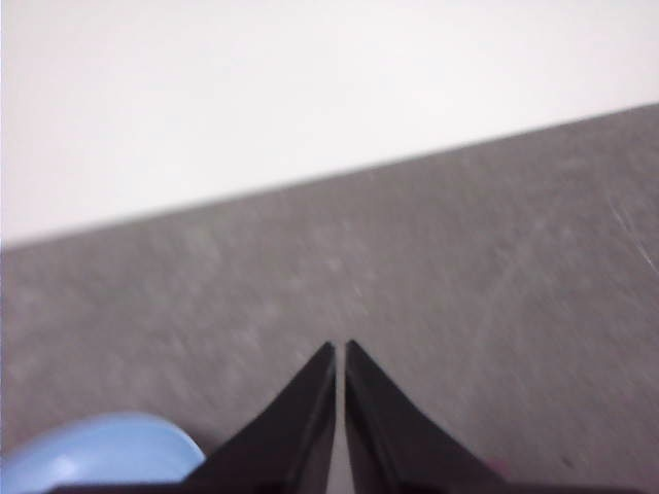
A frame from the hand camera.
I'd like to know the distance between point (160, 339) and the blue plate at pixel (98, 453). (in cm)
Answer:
13 centimetres
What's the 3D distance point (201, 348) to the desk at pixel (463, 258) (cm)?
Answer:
26 centimetres
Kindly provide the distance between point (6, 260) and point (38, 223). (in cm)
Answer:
9 centimetres
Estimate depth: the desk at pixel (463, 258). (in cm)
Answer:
45 centimetres
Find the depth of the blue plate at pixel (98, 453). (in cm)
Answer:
32 centimetres
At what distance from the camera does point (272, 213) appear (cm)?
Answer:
65 centimetres
